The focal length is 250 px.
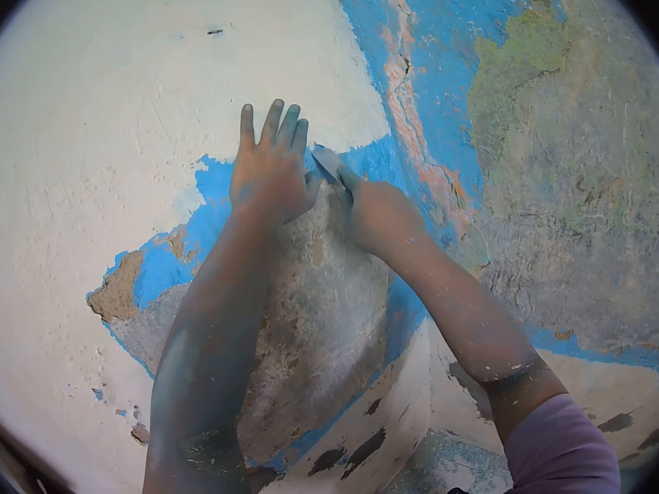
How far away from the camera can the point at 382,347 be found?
54.2cm

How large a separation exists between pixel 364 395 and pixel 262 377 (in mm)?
315

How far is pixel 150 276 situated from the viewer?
0.671 feet

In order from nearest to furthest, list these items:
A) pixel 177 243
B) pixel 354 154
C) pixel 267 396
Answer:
pixel 177 243 < pixel 267 396 < pixel 354 154

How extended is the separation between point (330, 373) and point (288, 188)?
331mm

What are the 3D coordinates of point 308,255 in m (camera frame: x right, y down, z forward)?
(-0.029, 0.012, 0.360)

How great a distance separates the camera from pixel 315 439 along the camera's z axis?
16.03 inches

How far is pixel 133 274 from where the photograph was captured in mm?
192

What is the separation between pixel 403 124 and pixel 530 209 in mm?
299

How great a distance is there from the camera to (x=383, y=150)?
0.47 meters

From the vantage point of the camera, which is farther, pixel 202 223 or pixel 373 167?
pixel 373 167

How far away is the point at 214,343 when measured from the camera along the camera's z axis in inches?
6.34

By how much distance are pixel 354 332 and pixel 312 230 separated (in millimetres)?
220

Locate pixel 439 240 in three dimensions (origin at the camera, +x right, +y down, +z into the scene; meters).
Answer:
(0.254, -0.017, 0.547)

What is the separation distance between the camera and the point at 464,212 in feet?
1.53

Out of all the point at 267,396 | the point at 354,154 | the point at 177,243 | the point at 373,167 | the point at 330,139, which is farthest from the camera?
the point at 373,167

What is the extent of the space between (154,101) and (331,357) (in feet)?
1.50

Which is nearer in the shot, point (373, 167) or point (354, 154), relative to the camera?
point (354, 154)

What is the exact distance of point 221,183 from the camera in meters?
0.26

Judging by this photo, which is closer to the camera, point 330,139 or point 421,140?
point 330,139

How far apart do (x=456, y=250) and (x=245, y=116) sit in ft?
1.63

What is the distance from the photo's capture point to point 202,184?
0.24 m

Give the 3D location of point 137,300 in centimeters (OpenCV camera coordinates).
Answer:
(-18.9, 5.2, 19.4)
